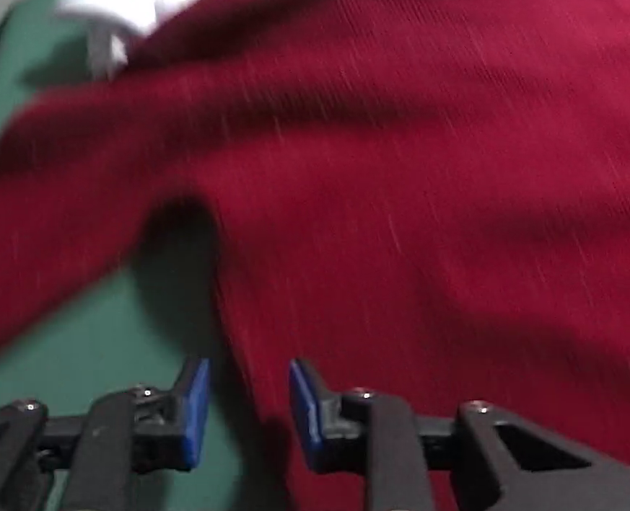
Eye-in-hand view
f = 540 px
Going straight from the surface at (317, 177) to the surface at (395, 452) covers 175 millimetres.
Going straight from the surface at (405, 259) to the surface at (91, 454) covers 158 millimetres.
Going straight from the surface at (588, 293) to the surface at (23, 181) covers 277 millimetres.
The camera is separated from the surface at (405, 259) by 213 millimetres.
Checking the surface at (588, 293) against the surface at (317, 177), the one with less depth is the surface at (588, 293).
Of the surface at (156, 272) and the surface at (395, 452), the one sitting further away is the surface at (156, 272).
